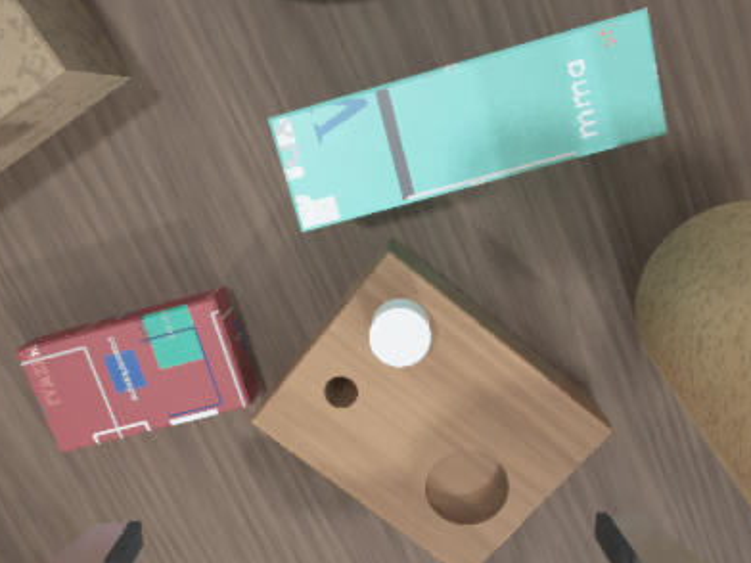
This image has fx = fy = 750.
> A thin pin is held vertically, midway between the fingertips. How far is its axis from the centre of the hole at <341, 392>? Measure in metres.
0.017
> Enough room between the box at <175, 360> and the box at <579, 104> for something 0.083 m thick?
No.
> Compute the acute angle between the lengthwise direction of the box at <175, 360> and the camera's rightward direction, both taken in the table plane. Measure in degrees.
16
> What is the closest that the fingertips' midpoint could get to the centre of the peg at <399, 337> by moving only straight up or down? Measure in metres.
0.033
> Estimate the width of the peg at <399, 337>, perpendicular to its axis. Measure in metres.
0.015
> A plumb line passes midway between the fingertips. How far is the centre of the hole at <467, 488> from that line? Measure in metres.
0.029
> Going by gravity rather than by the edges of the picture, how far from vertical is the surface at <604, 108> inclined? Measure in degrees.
90
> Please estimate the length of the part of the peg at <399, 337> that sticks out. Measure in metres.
0.010
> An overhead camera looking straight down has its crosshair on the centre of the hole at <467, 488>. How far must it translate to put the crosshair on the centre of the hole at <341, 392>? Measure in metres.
0.045
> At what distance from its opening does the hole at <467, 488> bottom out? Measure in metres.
0.005
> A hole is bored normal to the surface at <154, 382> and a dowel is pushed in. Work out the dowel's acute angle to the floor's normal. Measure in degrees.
0
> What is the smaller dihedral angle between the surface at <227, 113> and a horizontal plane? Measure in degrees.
0
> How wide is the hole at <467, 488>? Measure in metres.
0.024
